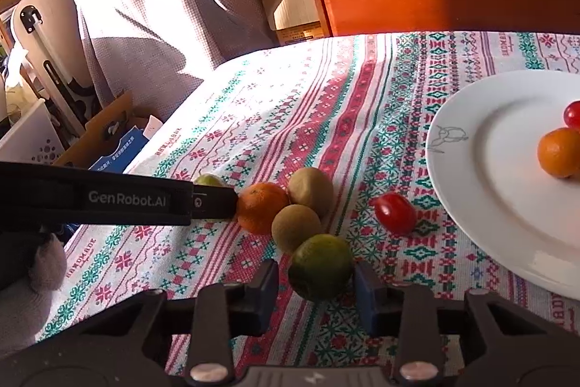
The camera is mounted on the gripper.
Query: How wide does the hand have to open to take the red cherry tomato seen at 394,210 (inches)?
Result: 0.8 inches
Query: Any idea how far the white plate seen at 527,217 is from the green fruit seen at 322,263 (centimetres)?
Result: 11.3 centimetres
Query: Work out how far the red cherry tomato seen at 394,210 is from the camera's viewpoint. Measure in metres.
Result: 0.185 metres
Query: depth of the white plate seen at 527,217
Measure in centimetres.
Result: 16.4 centimetres
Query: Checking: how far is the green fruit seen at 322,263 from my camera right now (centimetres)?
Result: 13.8 centimetres
